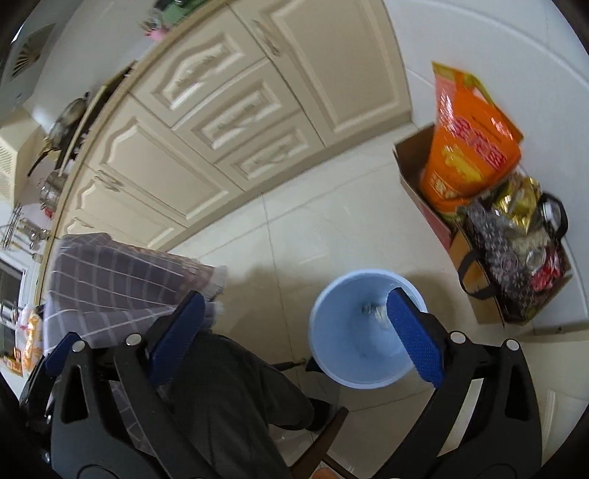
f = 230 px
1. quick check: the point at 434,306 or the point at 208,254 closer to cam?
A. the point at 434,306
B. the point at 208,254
A.
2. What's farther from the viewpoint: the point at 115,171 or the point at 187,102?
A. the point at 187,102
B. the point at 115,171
B.
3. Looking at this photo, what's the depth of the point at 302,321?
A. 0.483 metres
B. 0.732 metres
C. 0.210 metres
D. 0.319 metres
B.
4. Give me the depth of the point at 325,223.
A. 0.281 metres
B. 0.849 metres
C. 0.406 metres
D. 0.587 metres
B.
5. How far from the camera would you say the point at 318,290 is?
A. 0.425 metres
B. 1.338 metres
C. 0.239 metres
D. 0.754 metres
D.
